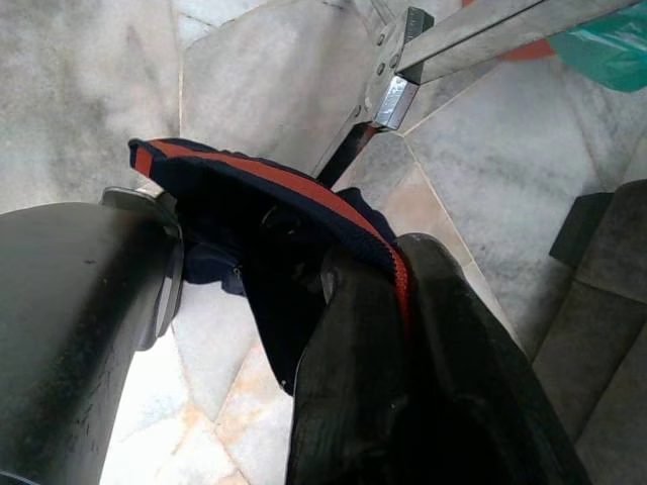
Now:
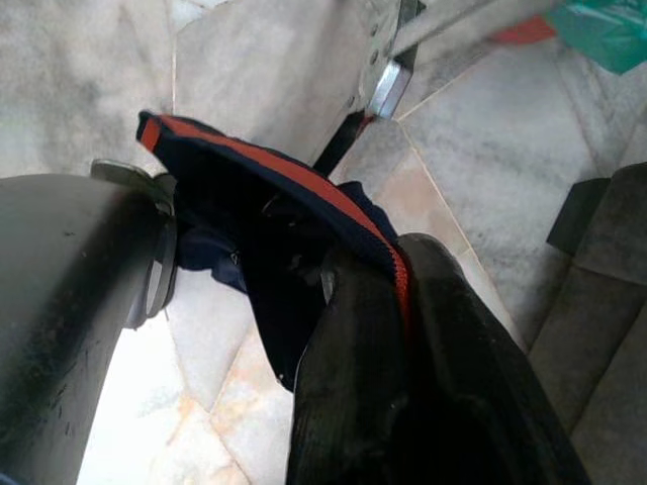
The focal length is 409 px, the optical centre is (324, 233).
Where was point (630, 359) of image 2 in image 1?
[631, 378]
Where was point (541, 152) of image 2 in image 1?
[544, 165]
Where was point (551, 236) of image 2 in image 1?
[554, 249]
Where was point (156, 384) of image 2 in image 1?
[161, 395]
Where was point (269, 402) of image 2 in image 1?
[272, 412]
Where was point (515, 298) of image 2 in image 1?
[517, 310]
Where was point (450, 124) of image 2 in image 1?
[454, 139]
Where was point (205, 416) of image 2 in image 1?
[210, 426]
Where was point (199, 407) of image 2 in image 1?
[204, 418]
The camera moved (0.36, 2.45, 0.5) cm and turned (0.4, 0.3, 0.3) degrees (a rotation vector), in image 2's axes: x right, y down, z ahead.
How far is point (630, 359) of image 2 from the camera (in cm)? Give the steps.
In image 1: (631, 378)
Lens distortion: small
Corrected for the turn = (631, 378) rotated by (-0.4, -0.3, -0.3) degrees = (629, 379)
Shift in y = 379 − 359 = 20 px
Pixels from centre = 379 − 233 = 146 px
Depth = (focal length × move down − pixels from centre × move ahead) / shift = (409 × 2.45 − 146 × 0.5) / 20 = (1002.05 − 73) / 20 = 929.05 / 20 = 46.5 cm
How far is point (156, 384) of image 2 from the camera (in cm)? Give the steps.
In image 1: (161, 395)
Lens distortion: small
Corrected for the turn = (161, 395) rotated by (-0.4, -0.3, -0.3) degrees = (159, 400)
Shift in y = 400 − 384 = 16 px
Pixels from centre = 400 − 233 = 167 px
Depth = (focal length × move down − pixels from centre × move ahead) / shift = (409 × 2.45 − 167 × 0.5) / 16 = (1002.05 − 83.5) / 16 = 918.55 / 16 = 57.4 cm
